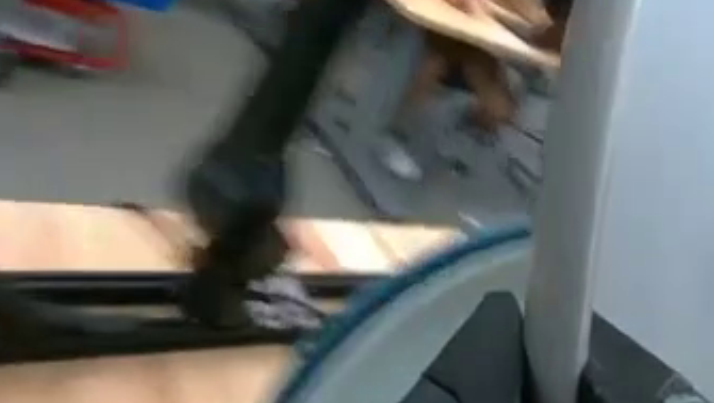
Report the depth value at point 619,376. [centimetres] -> 7.1 centimetres
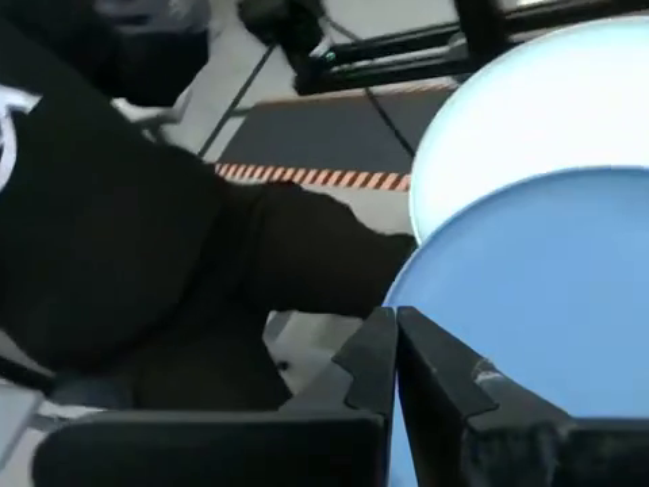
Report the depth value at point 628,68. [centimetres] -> 30.6 centimetres
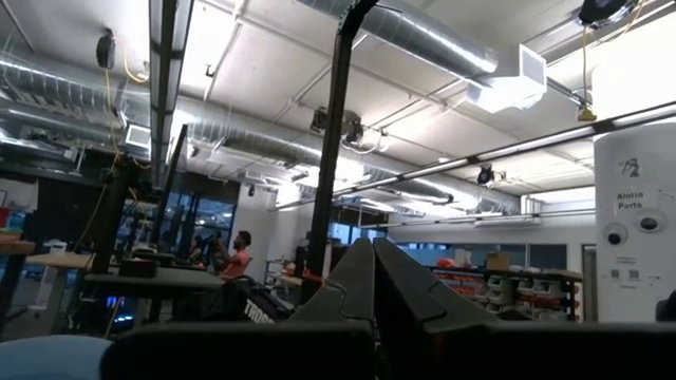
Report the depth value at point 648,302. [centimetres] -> 220.7 centimetres
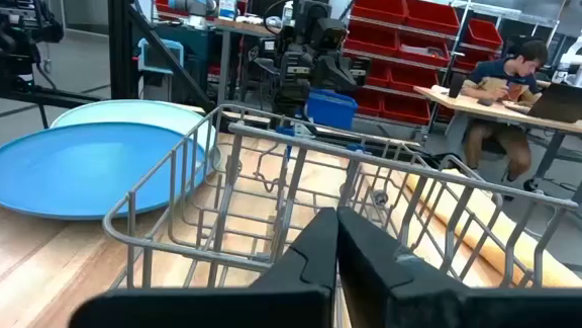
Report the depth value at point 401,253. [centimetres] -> 7.2 centimetres
